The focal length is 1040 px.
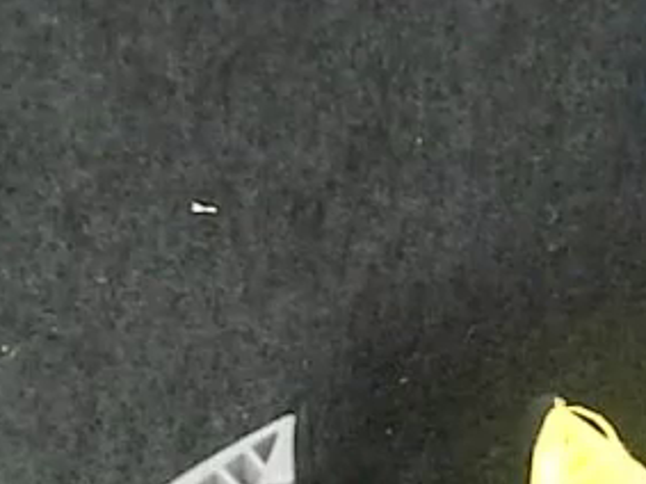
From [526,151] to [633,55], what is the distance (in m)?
0.018

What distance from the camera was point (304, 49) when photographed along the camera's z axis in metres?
0.134

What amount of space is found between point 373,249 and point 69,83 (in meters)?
0.044

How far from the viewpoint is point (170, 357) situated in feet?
0.444

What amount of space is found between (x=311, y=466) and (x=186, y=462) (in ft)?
0.054

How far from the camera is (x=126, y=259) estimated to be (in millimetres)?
135

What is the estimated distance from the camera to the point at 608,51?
0.437ft

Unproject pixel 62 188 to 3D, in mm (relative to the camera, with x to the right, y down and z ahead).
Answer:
(-33, -7, 135)

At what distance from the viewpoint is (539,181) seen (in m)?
0.134

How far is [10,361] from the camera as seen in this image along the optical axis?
13.6cm

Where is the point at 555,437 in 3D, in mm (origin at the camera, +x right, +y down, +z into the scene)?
(28, 23, 121)

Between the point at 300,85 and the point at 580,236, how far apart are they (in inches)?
1.62

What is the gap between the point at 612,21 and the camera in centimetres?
13.3

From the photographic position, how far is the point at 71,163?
0.444 ft

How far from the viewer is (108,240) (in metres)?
0.135

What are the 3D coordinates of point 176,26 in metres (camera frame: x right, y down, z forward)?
(-0.019, -0.027, 0.135)

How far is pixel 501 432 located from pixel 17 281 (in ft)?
0.216

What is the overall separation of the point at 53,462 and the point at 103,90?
4.9cm
